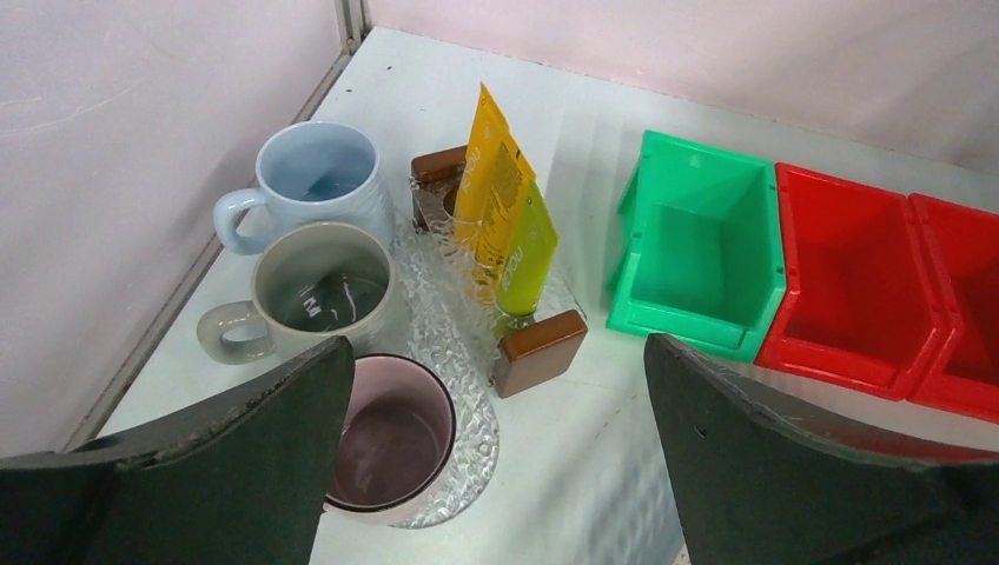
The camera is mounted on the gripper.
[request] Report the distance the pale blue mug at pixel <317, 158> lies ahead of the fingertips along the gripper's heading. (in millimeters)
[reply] 279
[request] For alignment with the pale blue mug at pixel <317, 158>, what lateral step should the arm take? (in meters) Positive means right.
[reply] -0.156
